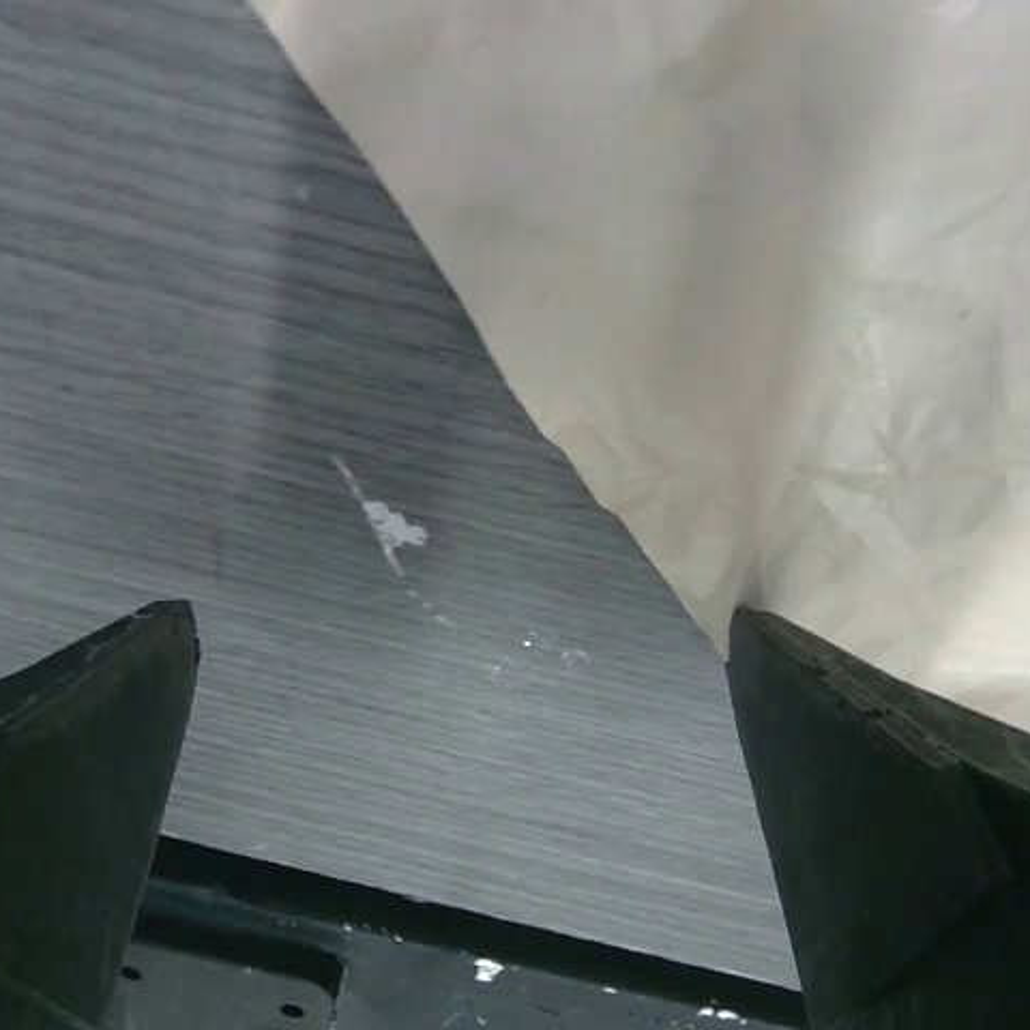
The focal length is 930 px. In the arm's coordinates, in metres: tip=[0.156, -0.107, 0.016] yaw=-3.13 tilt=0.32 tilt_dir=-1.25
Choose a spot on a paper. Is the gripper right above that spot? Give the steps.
Paper: at (913, 269)
Spot straight below the gripper: (459, 600)
Offset right in the picture ≈ 0.058 m
Offset up in the picture ≈ 0.060 m
Picture right, in the arm's axes = (cos(yaw), sin(yaw)) = (cos(-3.13), sin(-3.13)) = (-1.000, -0.012)
Picture up, in the arm's axes = (-sin(yaw), cos(yaw)) = (0.012, -1.000)
Move = offset right × picture right + offset up × picture up = 0.058 × (-1.000, -0.012) + 0.060 × (0.012, -1.000) = (-0.057, -0.061) m
New position = tip + move = (0.156, -0.107) + (-0.057, -0.061) = (0.099, -0.168) m
Distance to move = √((-0.057)² + (-0.061)²) = 0.083 m
Lined up (within 0.02 m)? 0.083 ≥ 0.02, so no
